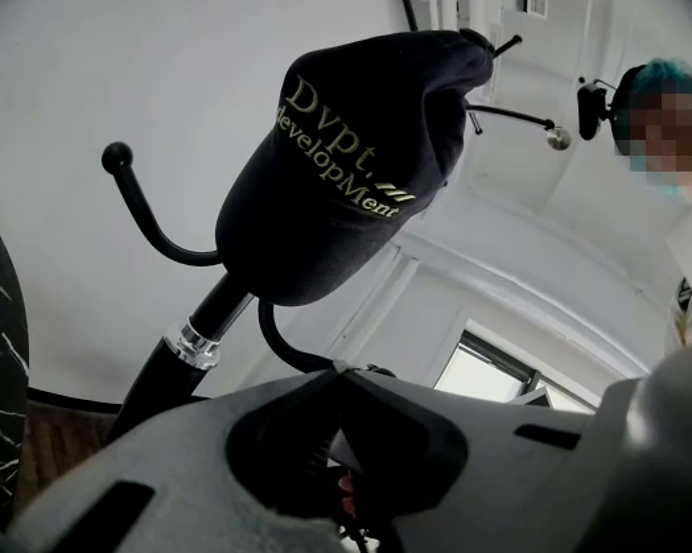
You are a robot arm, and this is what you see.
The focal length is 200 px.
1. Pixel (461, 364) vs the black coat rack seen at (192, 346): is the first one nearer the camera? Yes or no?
no
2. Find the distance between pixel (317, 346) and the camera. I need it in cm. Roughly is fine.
145 cm.
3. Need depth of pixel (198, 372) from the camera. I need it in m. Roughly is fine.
Maybe 0.13 m.
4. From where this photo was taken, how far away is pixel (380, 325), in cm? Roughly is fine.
I'd say 154 cm.
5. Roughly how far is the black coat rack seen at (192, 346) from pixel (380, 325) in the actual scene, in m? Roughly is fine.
approx 1.50 m
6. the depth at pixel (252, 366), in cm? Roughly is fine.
About 131 cm from the camera.
